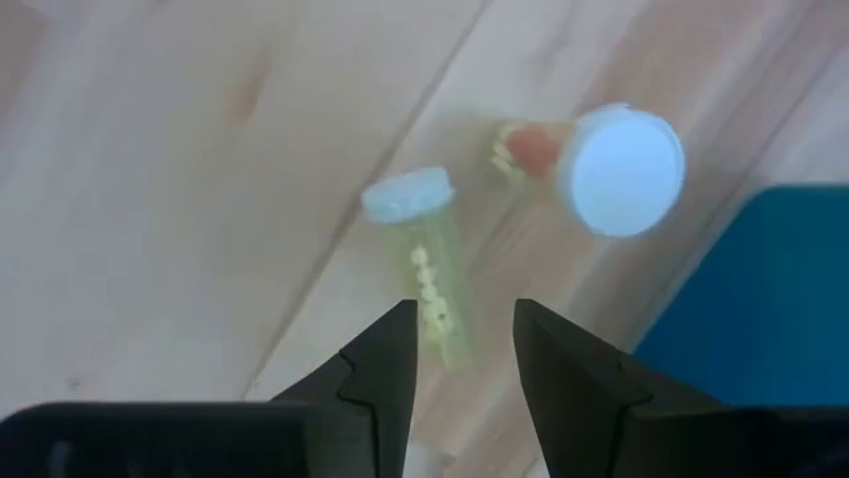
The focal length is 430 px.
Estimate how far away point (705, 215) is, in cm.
17.0
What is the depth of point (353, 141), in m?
0.136
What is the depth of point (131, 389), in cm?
14.2
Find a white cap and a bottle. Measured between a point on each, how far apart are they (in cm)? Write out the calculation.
White cap: at (620, 165), depth ~ 9.1 cm
Bottle: at (434, 271), depth ~ 15.3 cm
Difference in the image plane ~ 4.7 cm
Depth difference = 15.3 - 9.1 = 6.2 cm
Distance = sqrt(difference in the image plane**2 + depth difference**2) = sqrt(4.7**2 + 6.2**2) = 7.8 cm
